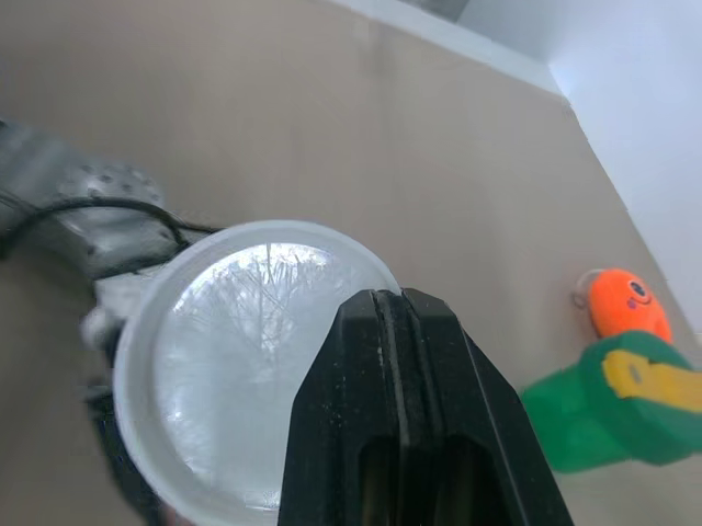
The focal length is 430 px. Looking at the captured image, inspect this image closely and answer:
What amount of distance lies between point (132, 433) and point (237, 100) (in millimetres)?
354

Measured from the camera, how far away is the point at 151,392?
95 millimetres

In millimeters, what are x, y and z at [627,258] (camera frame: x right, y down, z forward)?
(332, -8, 511)

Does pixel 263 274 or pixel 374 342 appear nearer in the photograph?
pixel 374 342

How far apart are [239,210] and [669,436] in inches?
11.85

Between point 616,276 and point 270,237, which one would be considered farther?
point 616,276

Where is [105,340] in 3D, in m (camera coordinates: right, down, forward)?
(-0.115, 0.035, 0.195)

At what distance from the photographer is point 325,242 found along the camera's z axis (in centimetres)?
11.2

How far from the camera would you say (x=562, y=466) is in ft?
0.959

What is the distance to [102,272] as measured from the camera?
207 mm

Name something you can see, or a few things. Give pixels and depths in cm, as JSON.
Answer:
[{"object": "lid", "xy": [236, 363], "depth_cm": 10.4}]

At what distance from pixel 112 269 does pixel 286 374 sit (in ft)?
0.483

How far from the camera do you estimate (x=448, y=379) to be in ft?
0.207

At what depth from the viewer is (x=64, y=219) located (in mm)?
202

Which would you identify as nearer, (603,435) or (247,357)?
(247,357)

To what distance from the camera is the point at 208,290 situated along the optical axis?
106 mm

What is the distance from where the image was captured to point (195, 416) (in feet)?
0.318

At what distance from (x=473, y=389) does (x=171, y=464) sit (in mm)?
67
